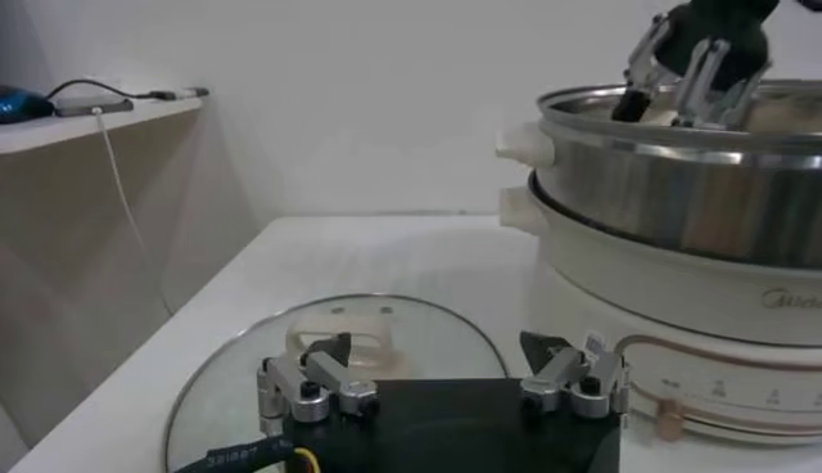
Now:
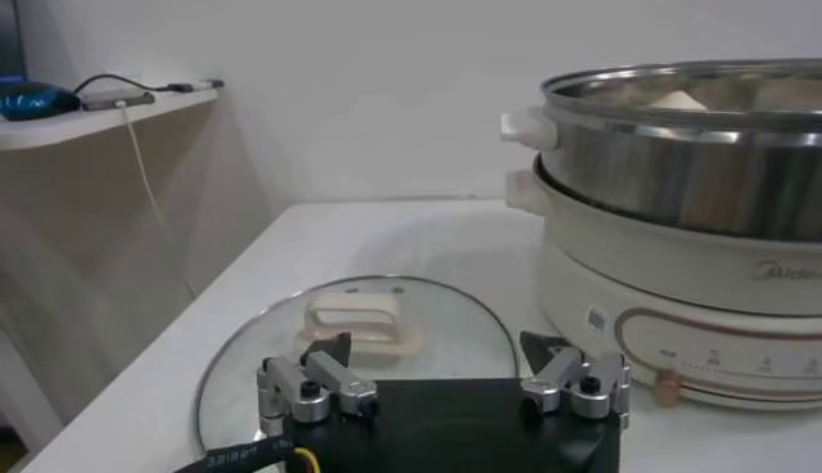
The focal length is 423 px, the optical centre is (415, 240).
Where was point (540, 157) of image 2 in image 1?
[535, 174]
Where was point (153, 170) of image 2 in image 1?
[133, 179]
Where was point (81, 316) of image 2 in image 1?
[52, 331]
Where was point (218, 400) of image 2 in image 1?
[190, 430]
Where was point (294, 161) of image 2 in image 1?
[280, 173]
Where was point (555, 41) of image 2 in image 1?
[547, 57]
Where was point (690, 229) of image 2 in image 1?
[695, 254]
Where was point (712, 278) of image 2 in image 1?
[717, 305]
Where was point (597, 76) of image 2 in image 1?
[595, 92]
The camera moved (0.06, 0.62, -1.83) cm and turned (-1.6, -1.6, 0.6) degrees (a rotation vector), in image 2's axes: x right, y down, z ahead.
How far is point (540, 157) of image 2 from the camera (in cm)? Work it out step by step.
In image 1: (535, 174)
Lens distortion: small
Corrected for the turn = (535, 174) rotated by (1.6, 1.6, -0.6) degrees = (548, 160)
Parallax in x = 548 − 540 = 8 px, too small to triangulate
Depth by eye ≈ 40.6 cm
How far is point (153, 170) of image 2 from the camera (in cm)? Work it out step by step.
In image 1: (133, 179)
Lens distortion: small
Corrected for the turn = (133, 179) rotated by (1.6, 1.6, -0.6) degrees = (148, 171)
Parallax in x = 148 − 153 = -5 px, too small to triangulate
Depth by eye ≈ 78.3 cm
